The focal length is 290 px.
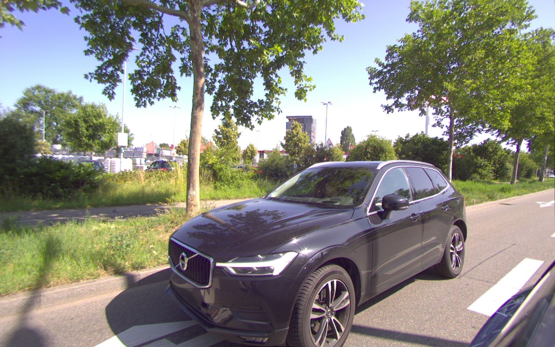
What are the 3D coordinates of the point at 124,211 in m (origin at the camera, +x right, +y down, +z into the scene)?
(-4.92, 1.32, 9.47)

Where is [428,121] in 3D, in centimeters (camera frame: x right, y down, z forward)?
(3996, -1201, 7417)

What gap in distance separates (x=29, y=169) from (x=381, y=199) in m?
11.8

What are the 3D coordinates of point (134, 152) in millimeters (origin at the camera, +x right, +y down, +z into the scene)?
(-31919, -3861, 65759)

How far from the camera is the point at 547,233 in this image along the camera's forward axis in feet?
23.2

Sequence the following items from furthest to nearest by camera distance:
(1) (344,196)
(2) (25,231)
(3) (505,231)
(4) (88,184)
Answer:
1. (4) (88,184)
2. (3) (505,231)
3. (2) (25,231)
4. (1) (344,196)

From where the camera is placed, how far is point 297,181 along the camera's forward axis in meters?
4.19

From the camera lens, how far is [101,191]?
11.6m

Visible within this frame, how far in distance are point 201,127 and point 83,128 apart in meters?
28.2

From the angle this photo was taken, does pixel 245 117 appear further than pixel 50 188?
No

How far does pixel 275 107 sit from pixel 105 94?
14.8 ft

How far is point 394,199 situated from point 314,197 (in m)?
1.20

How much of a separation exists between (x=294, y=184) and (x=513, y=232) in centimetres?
662

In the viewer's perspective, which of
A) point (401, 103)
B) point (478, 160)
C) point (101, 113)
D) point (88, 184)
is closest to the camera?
point (88, 184)

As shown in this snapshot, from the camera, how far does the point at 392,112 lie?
16.7 metres

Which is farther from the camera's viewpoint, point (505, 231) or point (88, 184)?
point (88, 184)

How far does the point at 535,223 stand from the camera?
8484 mm

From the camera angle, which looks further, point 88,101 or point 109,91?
point 88,101

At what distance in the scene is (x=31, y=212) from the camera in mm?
8801

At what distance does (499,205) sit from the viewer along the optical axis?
43.0 ft

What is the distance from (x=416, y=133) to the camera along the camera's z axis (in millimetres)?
31025

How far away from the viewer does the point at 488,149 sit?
1747 inches

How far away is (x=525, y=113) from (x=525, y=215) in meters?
18.8
